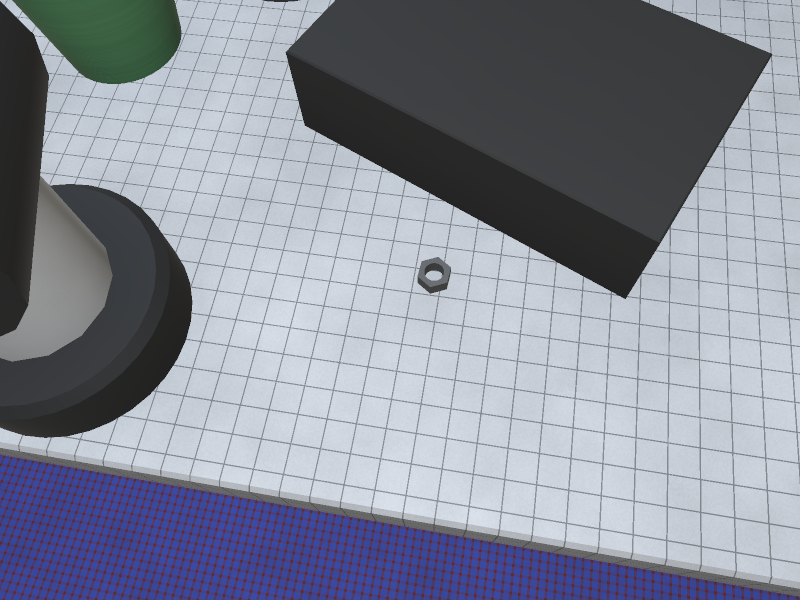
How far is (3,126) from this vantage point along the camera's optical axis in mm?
181

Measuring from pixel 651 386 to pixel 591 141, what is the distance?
0.099 m

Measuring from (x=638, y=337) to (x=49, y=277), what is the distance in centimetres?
22.1

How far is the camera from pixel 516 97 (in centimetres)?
26.9

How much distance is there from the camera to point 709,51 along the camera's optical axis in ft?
0.900

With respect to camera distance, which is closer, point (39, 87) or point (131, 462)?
point (39, 87)

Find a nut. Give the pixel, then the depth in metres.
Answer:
[432, 266], 0.290 metres

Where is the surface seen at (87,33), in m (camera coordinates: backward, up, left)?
(-0.308, 0.122, 0.143)

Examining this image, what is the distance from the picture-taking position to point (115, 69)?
1.097 ft

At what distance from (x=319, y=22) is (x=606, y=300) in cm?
17.0

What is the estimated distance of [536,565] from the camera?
1078mm

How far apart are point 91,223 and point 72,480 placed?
3.470 feet

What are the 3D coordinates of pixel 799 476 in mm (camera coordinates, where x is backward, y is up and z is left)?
(-251, -66, -149)

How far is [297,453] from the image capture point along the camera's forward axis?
263mm

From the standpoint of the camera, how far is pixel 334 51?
28.3cm

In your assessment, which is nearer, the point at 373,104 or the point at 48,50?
the point at 373,104

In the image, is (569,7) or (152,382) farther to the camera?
(569,7)

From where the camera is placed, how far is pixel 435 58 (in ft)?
0.915
